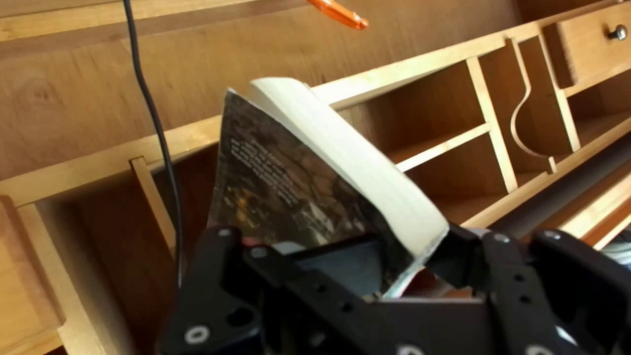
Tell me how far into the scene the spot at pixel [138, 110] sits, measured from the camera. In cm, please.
Approximately 37.1 centimetres
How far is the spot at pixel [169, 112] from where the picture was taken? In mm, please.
Approximately 384 millimetres
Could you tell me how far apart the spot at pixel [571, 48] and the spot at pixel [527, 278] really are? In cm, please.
Approximately 46.4 centimetres
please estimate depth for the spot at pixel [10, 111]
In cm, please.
Approximately 32.5 centimetres
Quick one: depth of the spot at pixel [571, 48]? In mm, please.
Approximately 439 millimetres
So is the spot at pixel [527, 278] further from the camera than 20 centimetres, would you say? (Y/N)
N
